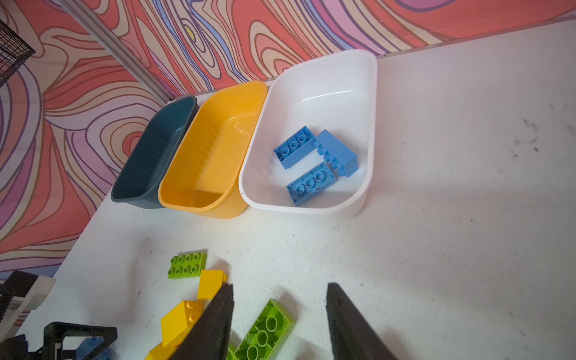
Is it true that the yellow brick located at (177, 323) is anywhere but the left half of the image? no
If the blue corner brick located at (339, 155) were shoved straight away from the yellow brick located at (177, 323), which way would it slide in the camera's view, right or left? right
